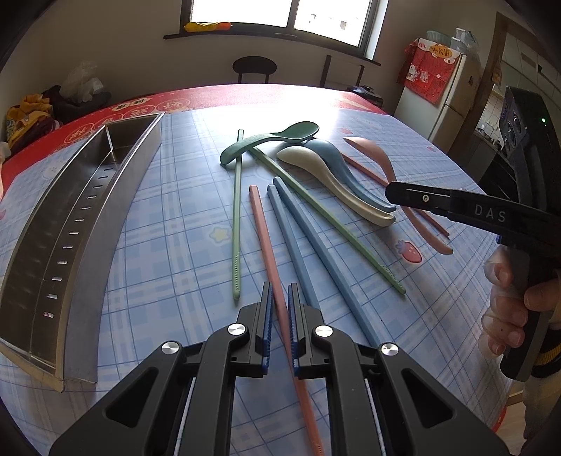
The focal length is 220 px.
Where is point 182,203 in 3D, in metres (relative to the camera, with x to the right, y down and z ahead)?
(-0.082, -0.025, 0.169)

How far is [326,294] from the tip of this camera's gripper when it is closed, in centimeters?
3.2

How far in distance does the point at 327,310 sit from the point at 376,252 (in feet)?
0.23

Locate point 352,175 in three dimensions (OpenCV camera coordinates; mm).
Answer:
(81, -63, 221)

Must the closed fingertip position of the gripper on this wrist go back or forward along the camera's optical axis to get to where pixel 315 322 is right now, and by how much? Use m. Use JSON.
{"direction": "back", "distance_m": 0.043}

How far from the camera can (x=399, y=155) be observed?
31.4cm

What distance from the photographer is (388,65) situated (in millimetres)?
1227

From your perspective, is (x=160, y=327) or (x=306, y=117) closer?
(x=160, y=327)

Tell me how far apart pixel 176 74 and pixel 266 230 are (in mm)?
1217

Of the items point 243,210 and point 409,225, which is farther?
point 409,225

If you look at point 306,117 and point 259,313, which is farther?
point 306,117

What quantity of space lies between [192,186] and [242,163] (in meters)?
0.06

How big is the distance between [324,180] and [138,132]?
239 mm

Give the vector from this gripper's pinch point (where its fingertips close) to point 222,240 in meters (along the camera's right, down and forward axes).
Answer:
(-0.040, -0.030, 0.021)

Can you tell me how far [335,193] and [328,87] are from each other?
4.954ft

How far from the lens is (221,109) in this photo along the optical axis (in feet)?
1.06

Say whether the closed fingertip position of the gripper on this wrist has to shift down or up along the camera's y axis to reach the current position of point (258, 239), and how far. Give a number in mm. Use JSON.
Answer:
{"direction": "up", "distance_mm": 30}

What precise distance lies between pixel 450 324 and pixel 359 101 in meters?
0.65

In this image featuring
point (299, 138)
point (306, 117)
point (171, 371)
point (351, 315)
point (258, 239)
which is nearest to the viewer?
point (171, 371)

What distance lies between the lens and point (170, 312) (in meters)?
0.11

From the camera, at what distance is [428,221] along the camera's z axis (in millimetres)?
207

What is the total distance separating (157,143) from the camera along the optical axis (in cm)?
21.3

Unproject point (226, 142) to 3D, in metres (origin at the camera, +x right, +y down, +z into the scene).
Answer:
(-0.064, -0.112, 0.244)

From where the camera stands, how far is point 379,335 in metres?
0.12

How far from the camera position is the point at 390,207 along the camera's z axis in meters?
0.18

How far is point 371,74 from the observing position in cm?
127.1

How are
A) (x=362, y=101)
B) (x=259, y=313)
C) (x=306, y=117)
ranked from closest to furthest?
(x=259, y=313)
(x=306, y=117)
(x=362, y=101)
